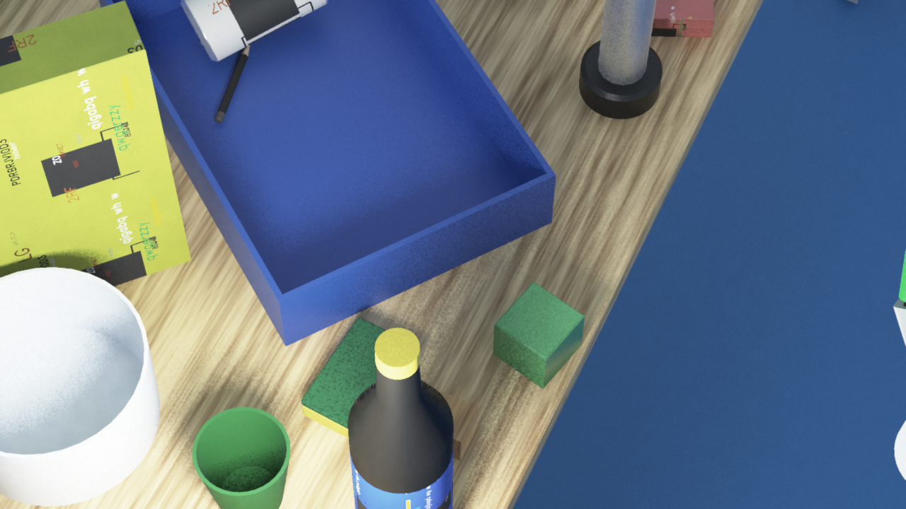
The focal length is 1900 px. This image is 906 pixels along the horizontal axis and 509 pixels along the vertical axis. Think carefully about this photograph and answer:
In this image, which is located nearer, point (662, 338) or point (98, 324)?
point (98, 324)

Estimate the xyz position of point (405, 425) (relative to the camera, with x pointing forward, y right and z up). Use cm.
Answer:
(131.5, -3.3, -11.9)

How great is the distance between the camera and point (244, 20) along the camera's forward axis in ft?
5.59

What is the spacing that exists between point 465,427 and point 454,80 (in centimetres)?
36.4

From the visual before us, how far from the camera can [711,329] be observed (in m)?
2.55

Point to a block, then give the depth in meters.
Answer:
(538, 334), 1.549 meters

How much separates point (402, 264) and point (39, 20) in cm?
45.7

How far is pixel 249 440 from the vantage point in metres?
1.51

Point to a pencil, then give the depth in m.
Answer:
[232, 85], 1.732 m

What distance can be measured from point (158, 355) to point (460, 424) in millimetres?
269

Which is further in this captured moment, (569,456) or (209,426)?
(569,456)

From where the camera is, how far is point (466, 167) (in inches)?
66.76

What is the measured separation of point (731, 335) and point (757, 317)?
4.7 centimetres

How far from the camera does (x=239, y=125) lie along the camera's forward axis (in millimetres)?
1718

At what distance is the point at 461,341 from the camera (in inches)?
63.24

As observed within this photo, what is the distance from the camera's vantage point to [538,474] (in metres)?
2.44

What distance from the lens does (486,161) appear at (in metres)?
1.70

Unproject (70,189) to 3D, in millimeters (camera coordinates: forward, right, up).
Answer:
(1494, -301, 52)

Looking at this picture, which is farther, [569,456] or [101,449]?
[569,456]
